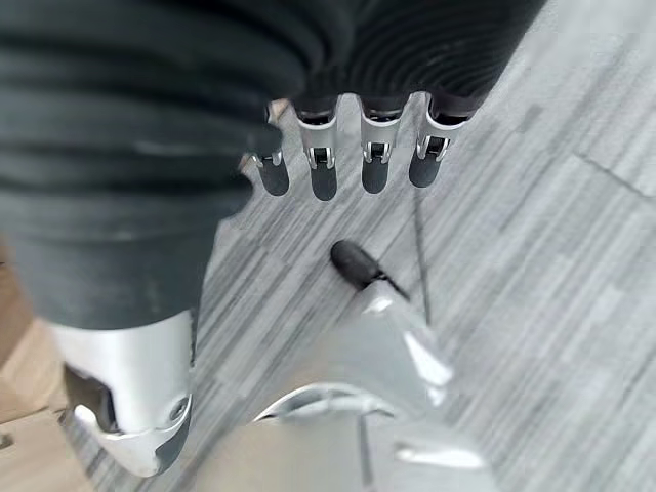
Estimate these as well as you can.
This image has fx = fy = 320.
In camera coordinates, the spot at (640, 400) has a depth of 59 centimeters.
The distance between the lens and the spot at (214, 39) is 5 centimeters.
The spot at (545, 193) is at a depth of 62 centimeters.
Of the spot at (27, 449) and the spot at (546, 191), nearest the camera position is the spot at (27, 449).
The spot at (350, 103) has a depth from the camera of 65 centimeters.
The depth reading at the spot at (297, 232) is 65 centimeters.
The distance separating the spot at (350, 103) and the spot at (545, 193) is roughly 42 centimeters.
